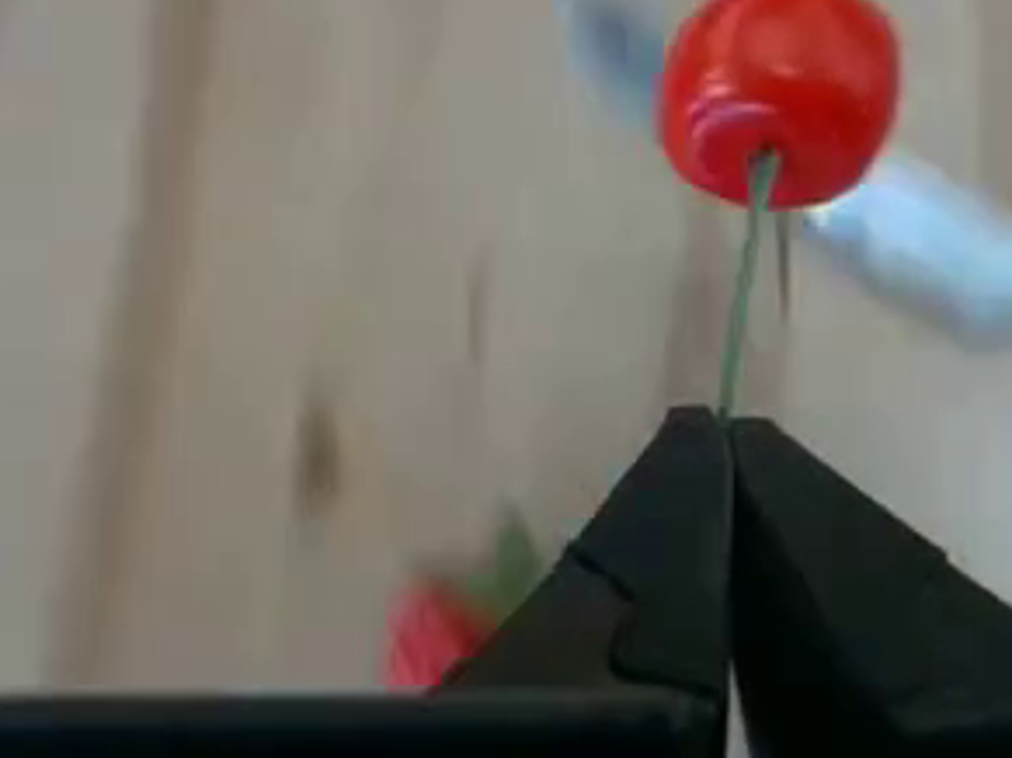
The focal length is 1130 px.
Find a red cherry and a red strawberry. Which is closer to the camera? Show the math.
Red cherry: pixel (784, 67), depth: about 10.8 cm
Red strawberry: pixel (443, 634), depth: about 17.0 cm
Compare the depths: 10.8 < 17.0
Answer: red cherry
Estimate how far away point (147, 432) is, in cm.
21.0
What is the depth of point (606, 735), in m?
0.04
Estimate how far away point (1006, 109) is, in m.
0.20
